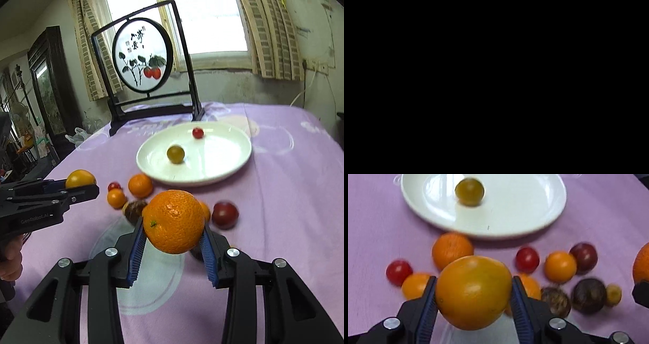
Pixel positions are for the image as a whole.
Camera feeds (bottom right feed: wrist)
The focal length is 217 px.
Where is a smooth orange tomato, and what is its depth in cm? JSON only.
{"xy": [474, 291], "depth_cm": 9.5}
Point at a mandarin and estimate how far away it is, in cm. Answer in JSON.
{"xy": [452, 249], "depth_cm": 22.6}
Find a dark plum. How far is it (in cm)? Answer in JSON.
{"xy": [584, 257], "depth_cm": 23.6}
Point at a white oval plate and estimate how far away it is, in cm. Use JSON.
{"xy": [512, 223], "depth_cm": 29.6}
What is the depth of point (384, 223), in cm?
28.8
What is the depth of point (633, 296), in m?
0.114
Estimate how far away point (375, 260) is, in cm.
24.6
